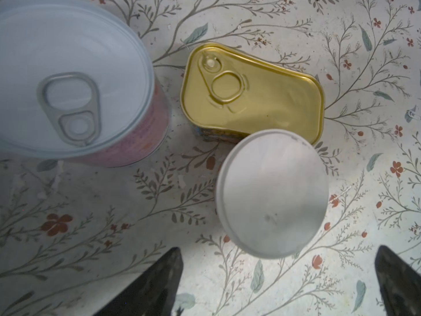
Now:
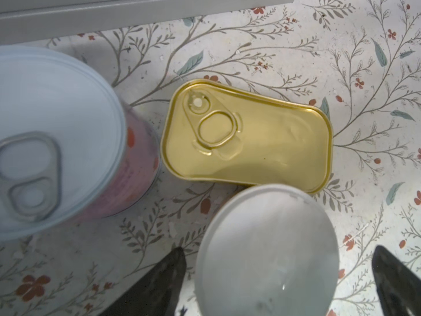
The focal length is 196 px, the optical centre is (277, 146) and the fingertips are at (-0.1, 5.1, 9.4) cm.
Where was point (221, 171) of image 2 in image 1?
[231, 123]
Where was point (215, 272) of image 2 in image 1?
[233, 190]
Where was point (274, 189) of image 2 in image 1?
[278, 132]
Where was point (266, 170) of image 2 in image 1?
[268, 125]
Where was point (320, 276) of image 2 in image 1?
[315, 201]
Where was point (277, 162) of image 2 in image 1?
[278, 120]
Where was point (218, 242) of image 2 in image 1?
[235, 169]
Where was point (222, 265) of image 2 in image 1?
[239, 184]
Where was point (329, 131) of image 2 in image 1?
[322, 97]
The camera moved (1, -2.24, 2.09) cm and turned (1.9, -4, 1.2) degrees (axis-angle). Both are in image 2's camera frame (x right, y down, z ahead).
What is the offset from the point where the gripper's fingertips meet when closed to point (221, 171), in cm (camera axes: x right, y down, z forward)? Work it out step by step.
Same point in image 1: (231, 123)
Lens distortion: small
With the camera's turn undone = (231, 123) rotated by (-1.9, 4, -1.2) degrees = (245, 131)
Shift in y = 131 − 171 = -40 px
Pixels from centre = 131 − 146 = -15 px
Depth = (focal length × move down − pixels from centre × move ahead) ÷ shift = (196 × (-2.24) − (-15) × 2.09) ÷ (-40) = (-439.04 − (-31.35)) ÷ (-40) = -407.69 ÷ (-40) = 10.2 cm
Right of the camera = (x − centre x) × depth ÷ focal length = (221 − 277) × 10.2 ÷ 196 = -2.9 cm
Down from the camera = (y − centre y) × depth ÷ focal length = (171 − 146) × 10.2 ÷ 196 = 1.3 cm
From the fingertips = (right, down, depth) − fingertips = (-2.9, 1.3, 10.2) − (-0.1, 5.1, 9.4) = (-2.8, -3.8, 0.8) cm
If I closed now, would that point be between the fingertips? no
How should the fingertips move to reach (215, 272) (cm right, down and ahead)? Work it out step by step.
Same point in image 1: (233, 190)
Lens distortion: small
With the camera's turn undone = (233, 190) rotated by (-1.9, 4, -1.2) degrees = (248, 197)
Shift in y = 197 − 272 = -75 px
Pixels from centre = 197 − 146 = 51 px
Depth = (focal length × move down − pixels from centre × move ahead) ÷ shift = (196 × (-2.24) − 51 × 2.09) ÷ (-75) = (-439.04 − 106.59) ÷ (-75) = -545.63 ÷ (-75) = 7.3 cm
Right of the camera ≈ -2.3 cm
Down from the camera ≈ 4.4 cm
From the fingertips = (right, down, depth) − fingertips = (-2.3, 4.4, 7.3) − (-0.1, 5.1, 9.4) = (-2.2, -0.7, -2.1) cm
If I closed now, would that point be between the fingertips? maybe
